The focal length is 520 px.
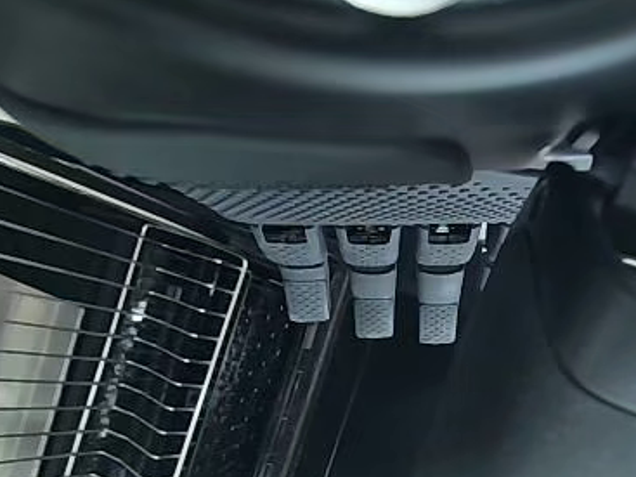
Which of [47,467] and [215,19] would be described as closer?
[215,19]

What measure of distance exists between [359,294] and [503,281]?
0.404 feet

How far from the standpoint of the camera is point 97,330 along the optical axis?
50.5 cm

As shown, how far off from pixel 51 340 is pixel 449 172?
53.5 cm

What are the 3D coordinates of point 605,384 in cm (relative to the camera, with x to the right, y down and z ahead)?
(2.8, 1.4, 4.6)

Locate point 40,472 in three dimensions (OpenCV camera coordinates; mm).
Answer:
(-246, 213, 503)

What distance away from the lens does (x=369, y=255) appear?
15.9 cm

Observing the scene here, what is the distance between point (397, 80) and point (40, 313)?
0.552 metres

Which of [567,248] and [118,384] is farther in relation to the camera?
[118,384]

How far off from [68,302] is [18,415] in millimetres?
116

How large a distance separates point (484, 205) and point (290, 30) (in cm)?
7.1

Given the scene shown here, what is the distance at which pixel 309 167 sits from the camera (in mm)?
66

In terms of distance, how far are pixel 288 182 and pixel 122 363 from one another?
46.7 centimetres

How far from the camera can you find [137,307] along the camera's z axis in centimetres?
49.1

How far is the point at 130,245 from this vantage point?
0.492 metres

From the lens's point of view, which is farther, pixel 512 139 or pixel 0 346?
pixel 0 346

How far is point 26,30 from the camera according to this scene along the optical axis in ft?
0.180

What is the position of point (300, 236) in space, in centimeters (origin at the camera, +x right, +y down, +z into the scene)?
(-0.4, 0.0, 15.1)

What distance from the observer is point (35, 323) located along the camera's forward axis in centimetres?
53.2

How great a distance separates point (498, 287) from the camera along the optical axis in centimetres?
5.8

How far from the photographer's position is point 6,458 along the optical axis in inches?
20.51
